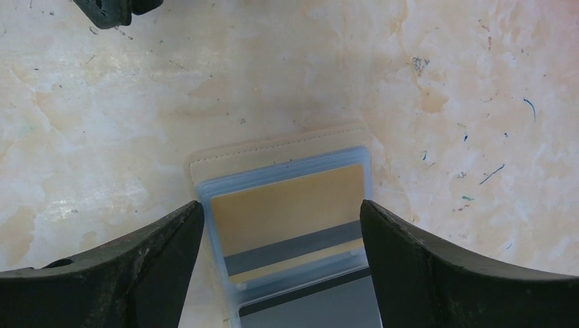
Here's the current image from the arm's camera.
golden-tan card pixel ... x=287, y=205
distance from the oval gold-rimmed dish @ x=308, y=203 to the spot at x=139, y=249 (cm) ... No oval gold-rimmed dish in this image
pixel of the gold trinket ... Not in frame
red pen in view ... N
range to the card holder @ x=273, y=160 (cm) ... 16.5
